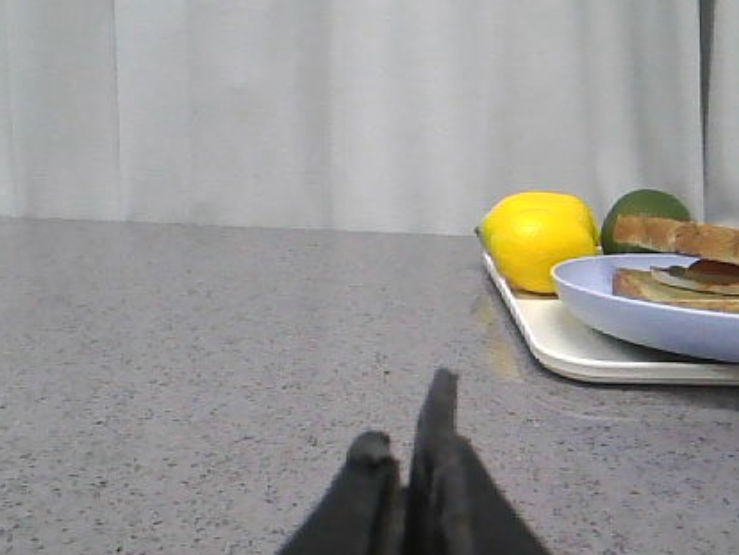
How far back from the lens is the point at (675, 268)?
53.3 centimetres
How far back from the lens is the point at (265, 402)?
42.8 centimetres
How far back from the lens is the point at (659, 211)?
63.3 centimetres
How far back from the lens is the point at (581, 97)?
76.8 centimetres
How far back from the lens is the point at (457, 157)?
78.1 centimetres
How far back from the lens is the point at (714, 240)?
46.9 centimetres
